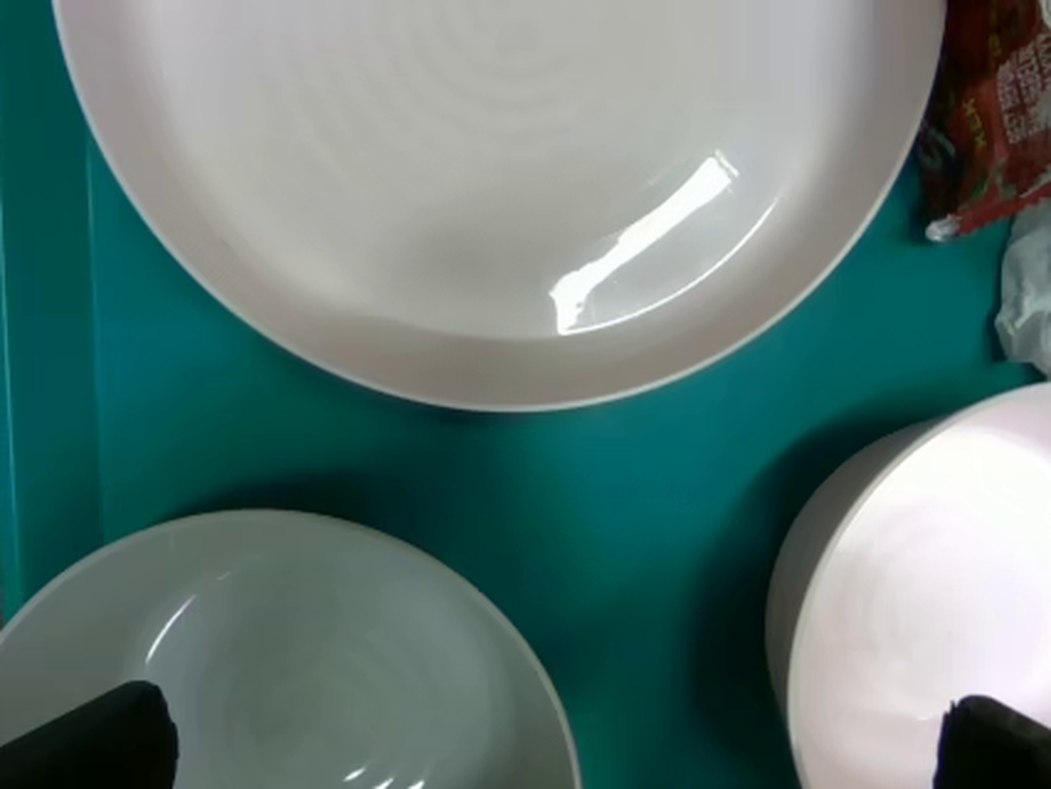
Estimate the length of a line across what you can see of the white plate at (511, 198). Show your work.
True size ≈ 15.8 cm
Edge pixels: (134, 204), (879, 204)
Size in the image = 879 - 134 = 745 px
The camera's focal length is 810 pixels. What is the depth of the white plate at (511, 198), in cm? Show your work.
Depth = focal length * true size / size in the image = 810 * 15.8 / 745 = 17.2 cm
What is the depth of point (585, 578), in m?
0.198
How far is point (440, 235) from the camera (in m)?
0.186
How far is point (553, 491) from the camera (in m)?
0.196
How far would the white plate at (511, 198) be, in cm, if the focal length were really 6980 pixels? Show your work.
Depth = focal length * true size / size in the image = 6980 * 15.8 / 745 = 148.0 cm
